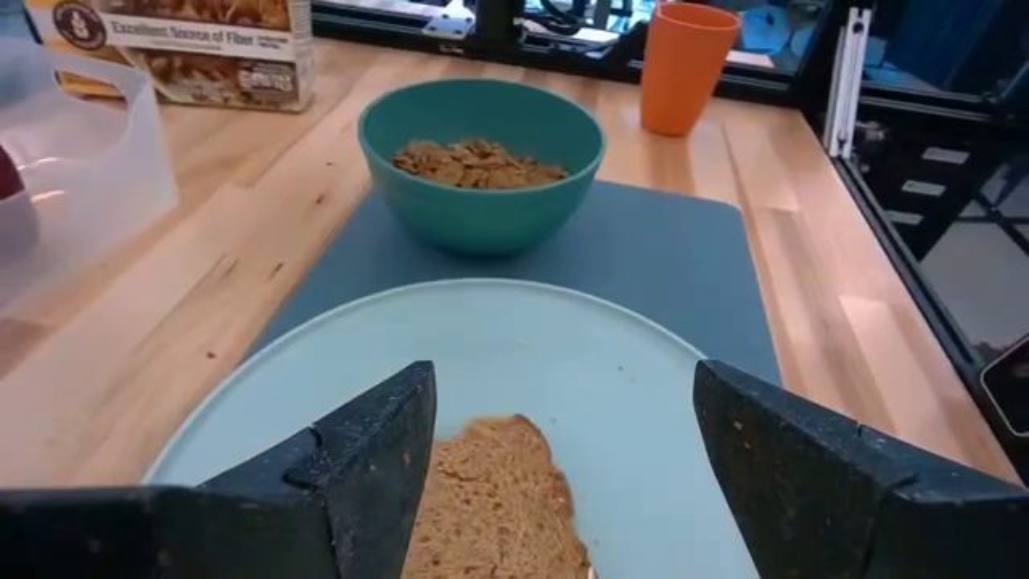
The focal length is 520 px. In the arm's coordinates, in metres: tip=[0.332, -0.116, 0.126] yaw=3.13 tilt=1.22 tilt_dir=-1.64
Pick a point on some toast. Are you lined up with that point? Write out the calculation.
Toast: at (489, 499)
Going straight down, the gripper lands: below the picture
Gap right in the picture ≈ -0.007 m
Gap up in the picture ≈ 0.031 m
Picture right, in the arm's axes = (cos(yaw), sin(yaw)) = (cos(3.13), sin(3.13)) = (-1.000, 0.012)
Picture up, in the arm's axes = (-sin(yaw), cos(yaw)) = (-0.012, -1.000)
Move = gap right × picture right + gap up × picture up = -0.007 × (-1.000, 0.012) + 0.031 × (-0.012, -1.000) = (0.007, -0.031) m
Target = tip + move = (0.332, -0.116) + (0.007, -0.031) = (0.339, -0.147) m
Distance to move = √(0.007² + (-0.031)²) = 0.032 m
Lined up (within 0.02 m)? 0.032 ≥ 0.02, so no
